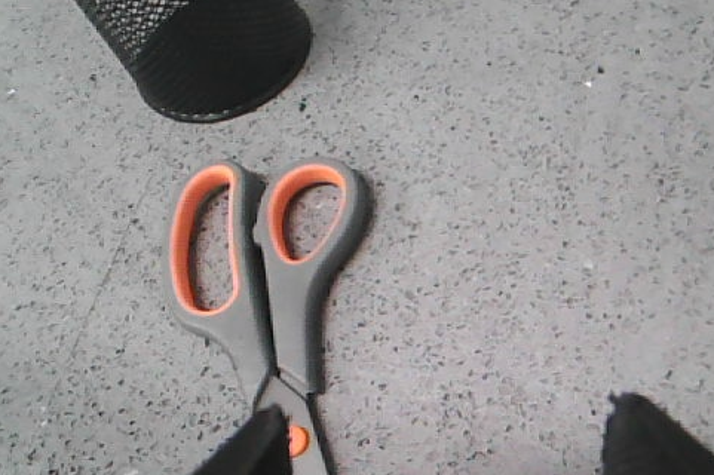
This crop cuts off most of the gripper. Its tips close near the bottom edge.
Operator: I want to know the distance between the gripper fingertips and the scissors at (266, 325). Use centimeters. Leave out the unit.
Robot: 14.9
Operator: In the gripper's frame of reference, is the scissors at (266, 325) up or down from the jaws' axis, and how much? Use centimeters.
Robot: down: 3.9
